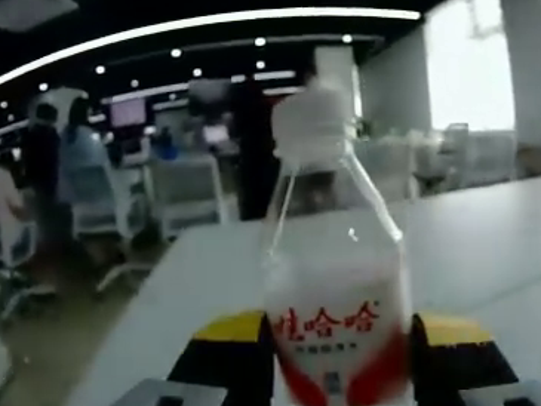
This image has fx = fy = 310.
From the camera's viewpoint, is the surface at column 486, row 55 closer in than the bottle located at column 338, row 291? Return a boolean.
False
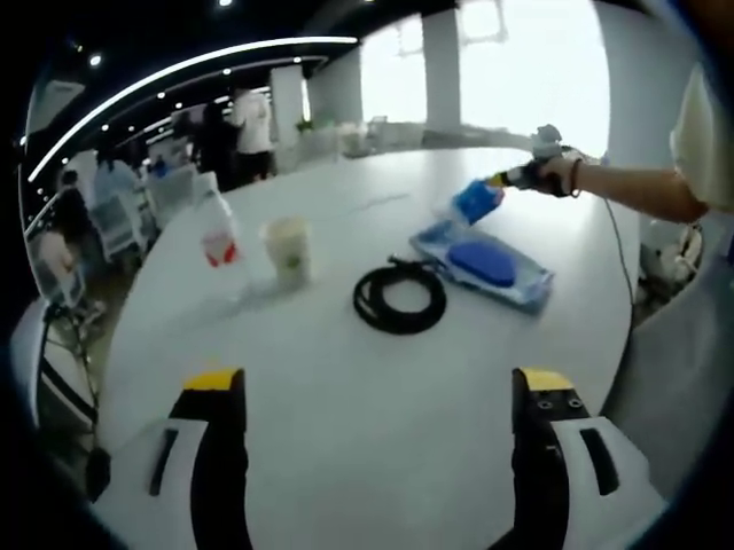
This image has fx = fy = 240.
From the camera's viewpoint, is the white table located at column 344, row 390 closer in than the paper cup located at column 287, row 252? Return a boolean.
True
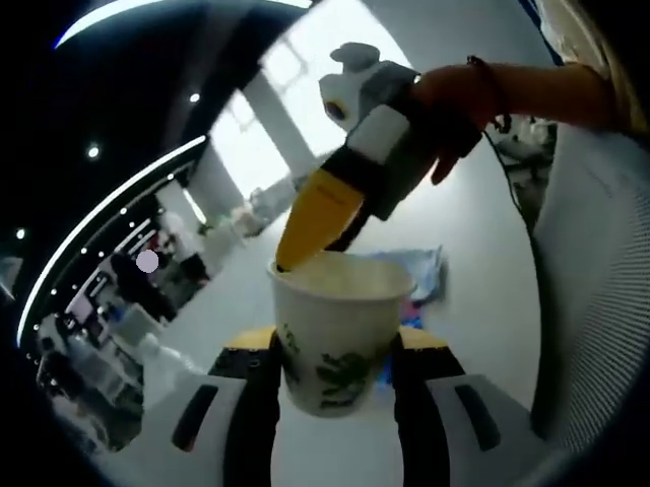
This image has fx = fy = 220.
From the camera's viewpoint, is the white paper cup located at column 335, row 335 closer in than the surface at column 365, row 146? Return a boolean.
True
